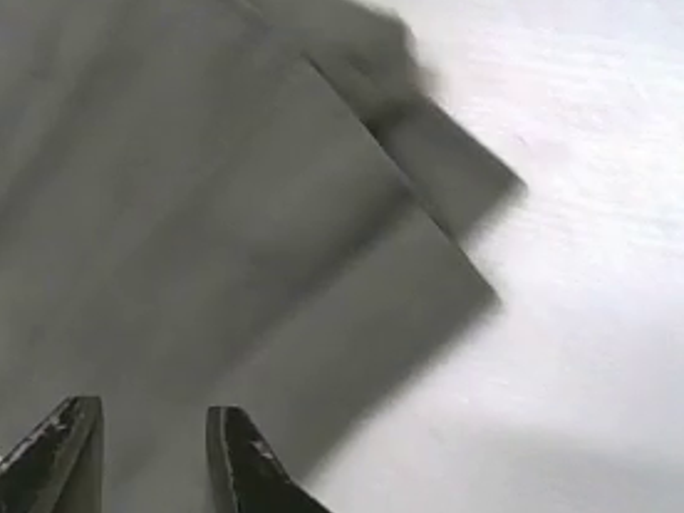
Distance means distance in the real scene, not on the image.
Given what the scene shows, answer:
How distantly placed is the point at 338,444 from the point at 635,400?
10.0 centimetres

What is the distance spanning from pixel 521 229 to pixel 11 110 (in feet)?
0.722

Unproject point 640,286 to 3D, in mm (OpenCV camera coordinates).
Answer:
(95, 10, 330)

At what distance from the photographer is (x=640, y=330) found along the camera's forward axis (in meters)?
0.328

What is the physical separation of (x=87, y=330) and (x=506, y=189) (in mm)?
170

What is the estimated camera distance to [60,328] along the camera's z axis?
0.386 meters

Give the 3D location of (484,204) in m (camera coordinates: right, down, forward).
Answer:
(0.048, -0.017, 0.347)

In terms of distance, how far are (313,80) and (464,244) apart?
0.279 feet

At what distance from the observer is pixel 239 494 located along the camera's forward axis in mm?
104

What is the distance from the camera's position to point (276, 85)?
0.376 meters

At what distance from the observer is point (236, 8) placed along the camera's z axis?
0.386 m

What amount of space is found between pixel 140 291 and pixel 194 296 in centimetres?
2.4

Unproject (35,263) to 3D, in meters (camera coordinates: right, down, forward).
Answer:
(-0.128, 0.003, 0.394)

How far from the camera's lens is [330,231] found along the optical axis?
36.1 centimetres

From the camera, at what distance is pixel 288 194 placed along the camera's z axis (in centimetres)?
36.8

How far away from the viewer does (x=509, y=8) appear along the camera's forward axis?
1.164 feet

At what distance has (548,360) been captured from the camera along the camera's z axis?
13.16 inches

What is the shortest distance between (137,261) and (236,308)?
47 millimetres
